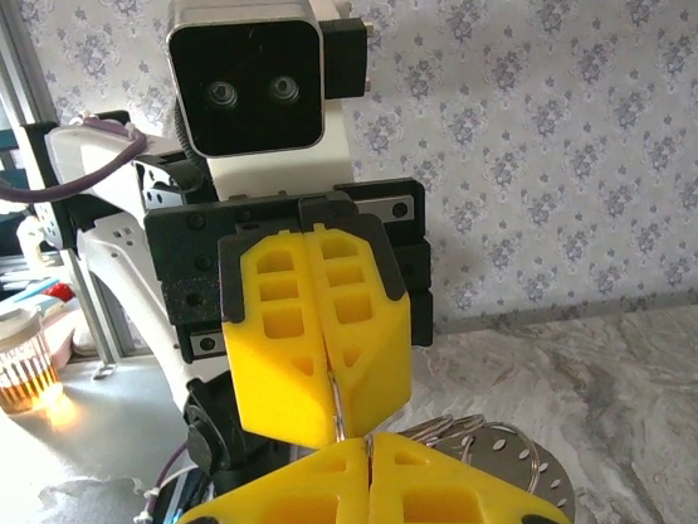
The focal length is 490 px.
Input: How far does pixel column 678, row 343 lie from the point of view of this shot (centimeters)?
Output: 64.3 centimeters.
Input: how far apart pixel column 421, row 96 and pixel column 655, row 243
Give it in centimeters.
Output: 44.1 centimeters.
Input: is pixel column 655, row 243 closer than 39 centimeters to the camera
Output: No.
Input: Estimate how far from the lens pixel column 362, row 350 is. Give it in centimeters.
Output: 12.0 centimeters.
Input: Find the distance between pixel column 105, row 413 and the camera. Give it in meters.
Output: 0.639 meters.
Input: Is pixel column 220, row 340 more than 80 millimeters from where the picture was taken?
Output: Yes.
